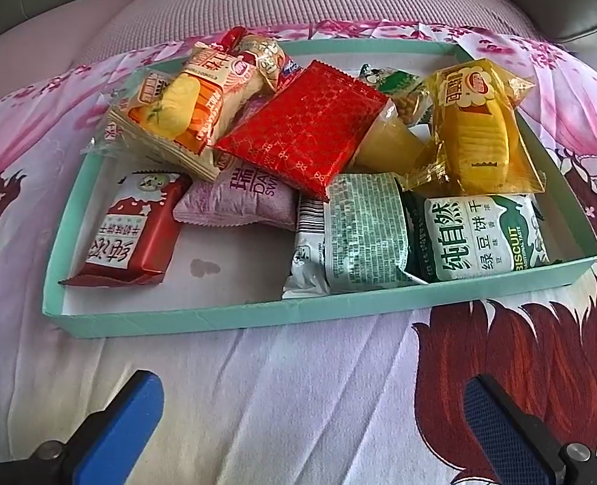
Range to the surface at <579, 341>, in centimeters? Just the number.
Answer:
14.7
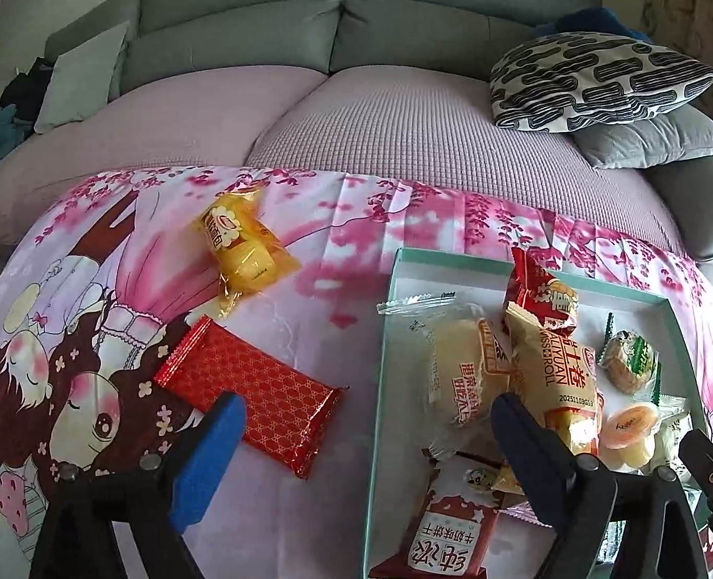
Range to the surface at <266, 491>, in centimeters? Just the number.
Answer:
15.3
